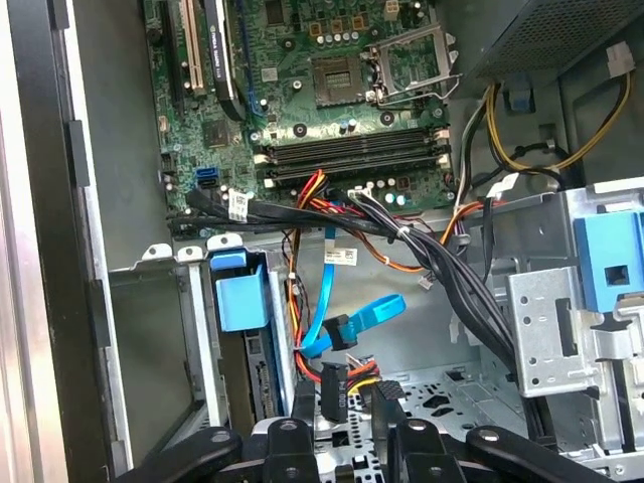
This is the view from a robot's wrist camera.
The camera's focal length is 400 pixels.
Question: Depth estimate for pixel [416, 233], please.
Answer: ~28.1cm.

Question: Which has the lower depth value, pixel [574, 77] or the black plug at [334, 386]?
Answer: The black plug at [334, 386].

